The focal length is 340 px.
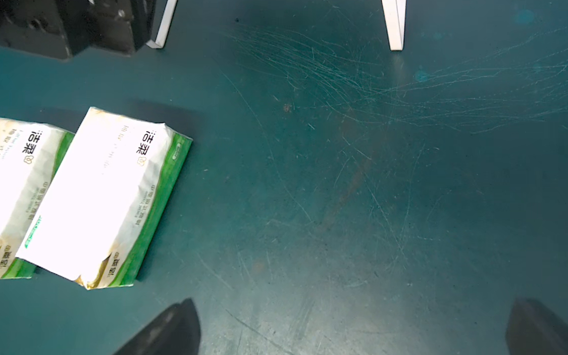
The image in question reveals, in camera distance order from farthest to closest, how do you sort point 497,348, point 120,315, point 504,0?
point 120,315
point 504,0
point 497,348

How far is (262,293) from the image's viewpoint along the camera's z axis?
1.059ft

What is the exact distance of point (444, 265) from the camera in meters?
0.273

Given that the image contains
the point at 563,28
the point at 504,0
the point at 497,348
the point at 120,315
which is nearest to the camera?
the point at 497,348

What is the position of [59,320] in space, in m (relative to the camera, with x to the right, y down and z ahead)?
(-0.206, 0.123, 0.385)

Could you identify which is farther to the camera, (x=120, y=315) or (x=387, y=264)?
(x=120, y=315)

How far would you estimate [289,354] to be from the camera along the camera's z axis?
30.4 cm

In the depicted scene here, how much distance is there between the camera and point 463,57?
300 millimetres

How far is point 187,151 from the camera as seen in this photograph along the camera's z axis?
0.378 m

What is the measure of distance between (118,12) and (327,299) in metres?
0.245

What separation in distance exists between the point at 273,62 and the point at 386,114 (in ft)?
0.452

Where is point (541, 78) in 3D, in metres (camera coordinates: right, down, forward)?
(0.240, -0.085, 0.271)

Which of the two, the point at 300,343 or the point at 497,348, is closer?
the point at 497,348

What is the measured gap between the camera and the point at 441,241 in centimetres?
27.8

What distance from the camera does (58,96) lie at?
1.497ft

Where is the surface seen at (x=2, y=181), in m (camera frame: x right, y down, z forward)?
(-0.258, -0.001, 0.377)

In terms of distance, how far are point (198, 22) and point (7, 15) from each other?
0.835 ft

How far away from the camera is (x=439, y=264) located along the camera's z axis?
0.903ft

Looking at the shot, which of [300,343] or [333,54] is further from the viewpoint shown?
[333,54]

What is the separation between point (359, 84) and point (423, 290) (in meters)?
0.189

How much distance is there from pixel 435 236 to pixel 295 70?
210 millimetres

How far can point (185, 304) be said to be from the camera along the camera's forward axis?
0.102m

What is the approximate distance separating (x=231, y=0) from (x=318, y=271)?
12.08 inches
